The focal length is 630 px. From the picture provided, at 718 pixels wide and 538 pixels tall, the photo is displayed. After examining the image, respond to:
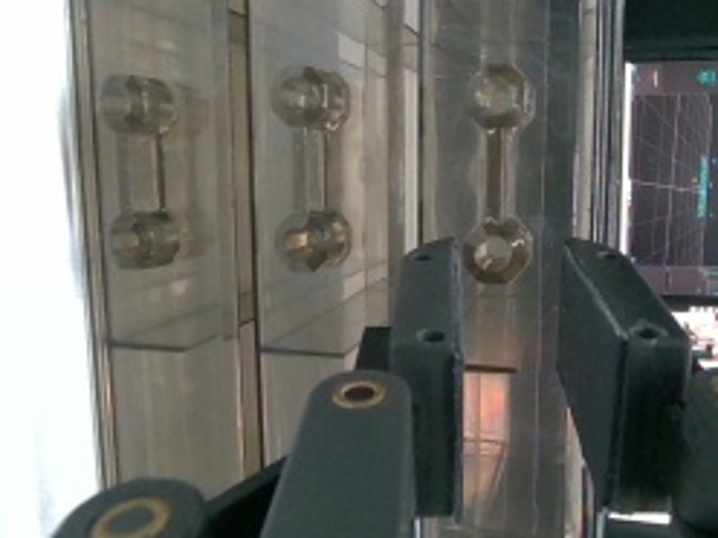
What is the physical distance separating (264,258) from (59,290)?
0.04 meters

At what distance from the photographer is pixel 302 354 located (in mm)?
114

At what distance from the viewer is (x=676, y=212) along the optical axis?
4.538ft

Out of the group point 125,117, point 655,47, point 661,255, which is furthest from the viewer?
point 661,255

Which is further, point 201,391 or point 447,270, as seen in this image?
point 201,391

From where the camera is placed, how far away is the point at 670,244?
1.40 meters

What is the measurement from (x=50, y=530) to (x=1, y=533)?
0.01 m

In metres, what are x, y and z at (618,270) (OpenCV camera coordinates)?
(0.037, 0.000, 0.086)

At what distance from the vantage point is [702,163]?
4.426 feet

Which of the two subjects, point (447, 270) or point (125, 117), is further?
point (125, 117)

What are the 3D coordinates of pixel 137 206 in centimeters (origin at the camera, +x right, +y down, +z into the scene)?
(-4.0, -1.2, 12.4)

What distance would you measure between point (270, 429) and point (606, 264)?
0.214 ft

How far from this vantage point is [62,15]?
5.07 inches

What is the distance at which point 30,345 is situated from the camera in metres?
0.13

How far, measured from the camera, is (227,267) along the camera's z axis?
129 millimetres

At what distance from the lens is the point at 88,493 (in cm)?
14.5

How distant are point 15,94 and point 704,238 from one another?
1.52 meters

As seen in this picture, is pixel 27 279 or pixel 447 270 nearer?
pixel 447 270

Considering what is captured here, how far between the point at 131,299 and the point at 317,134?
52mm

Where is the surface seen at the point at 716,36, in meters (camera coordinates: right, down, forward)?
(0.779, -0.511, 1.253)

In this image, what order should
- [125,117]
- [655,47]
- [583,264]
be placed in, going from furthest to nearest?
1. [655,47]
2. [125,117]
3. [583,264]

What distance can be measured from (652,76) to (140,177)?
4.874 feet

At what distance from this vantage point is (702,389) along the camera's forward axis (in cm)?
6.4
